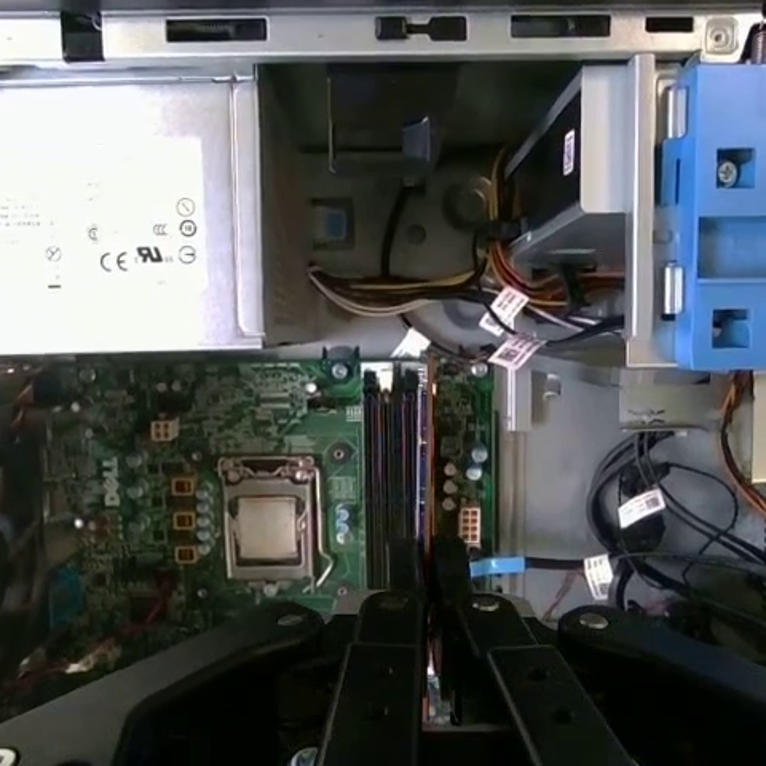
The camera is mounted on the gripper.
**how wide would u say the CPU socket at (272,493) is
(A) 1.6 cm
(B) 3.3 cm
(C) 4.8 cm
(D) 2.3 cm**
(C)

